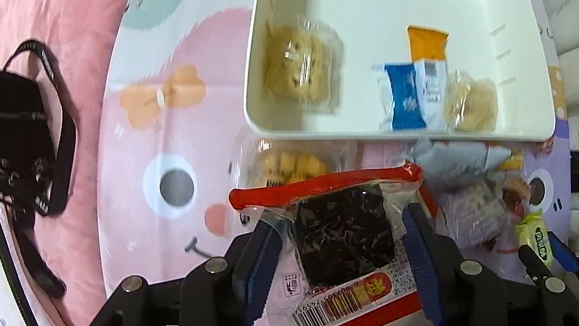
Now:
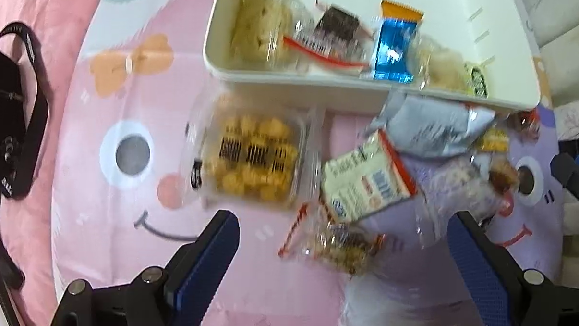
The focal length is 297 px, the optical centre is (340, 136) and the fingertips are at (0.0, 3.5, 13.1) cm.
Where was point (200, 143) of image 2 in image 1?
[245, 181]
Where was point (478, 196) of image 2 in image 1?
[492, 218]
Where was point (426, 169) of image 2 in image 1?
[447, 194]
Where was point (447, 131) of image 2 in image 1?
[468, 168]
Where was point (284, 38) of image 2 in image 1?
[319, 77]
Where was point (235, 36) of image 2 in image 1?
[269, 76]
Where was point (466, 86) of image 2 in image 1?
[487, 113]
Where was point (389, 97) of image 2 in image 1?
[417, 143]
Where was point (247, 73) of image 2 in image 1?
[287, 132]
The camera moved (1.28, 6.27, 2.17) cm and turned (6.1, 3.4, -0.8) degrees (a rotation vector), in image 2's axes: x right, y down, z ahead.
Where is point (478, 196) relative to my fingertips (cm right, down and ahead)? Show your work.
Match in image 1: (492, 218)
Lens distortion: too large to triangulate
Estimated depth: about 26.1 cm
Right of the camera: about 13.5 cm
Down from the camera: about 5.9 cm
From the fingertips = (right, down, depth) - fingertips = (13.5, 5.9, 26.1) - (0.0, 3.5, 13.1) = (13.5, 2.4, 13.0) cm
Between the fingers? no
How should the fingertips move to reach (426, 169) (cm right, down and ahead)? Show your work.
Match in image 1: (447, 194)
Lens distortion: small
Without the rotation = (447, 194) rotated by (-6.1, -3.4, 0.8) degrees = (429, 228)
Parallax in y = 228 - 169 = 59 px
Pixels from centre = 228 - 136 = 92 px
Depth = (focal length * move down - pixels from centre * move ahead) / parallax = (297 * 6.27 - 92 * 2.17) / 59 = (1862.19 - 199.64) / 59 = 1662.55 / 59 = 28.2 cm
Right of the camera: about 8.5 cm
Down from the camera: about 3.3 cm
From the fingertips = (right, down, depth) - fingertips = (8.5, 3.3, 28.2) - (0.0, 3.5, 13.1) = (8.5, -0.2, 15.1) cm
Between the fingers? no
